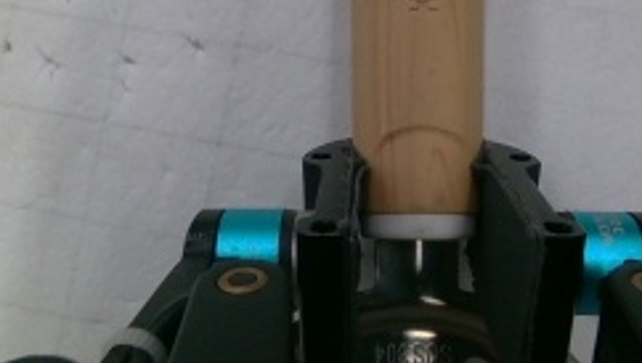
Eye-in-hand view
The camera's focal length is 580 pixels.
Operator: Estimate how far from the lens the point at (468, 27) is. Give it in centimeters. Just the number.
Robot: 8.3
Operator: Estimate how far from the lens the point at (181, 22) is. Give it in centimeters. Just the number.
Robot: 11.7
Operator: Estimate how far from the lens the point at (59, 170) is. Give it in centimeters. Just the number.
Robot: 11.8
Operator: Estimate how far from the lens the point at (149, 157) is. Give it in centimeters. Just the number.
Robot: 11.7
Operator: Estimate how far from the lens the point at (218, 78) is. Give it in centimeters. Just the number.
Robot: 11.6
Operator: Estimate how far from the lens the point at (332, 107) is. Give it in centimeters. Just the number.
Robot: 11.4
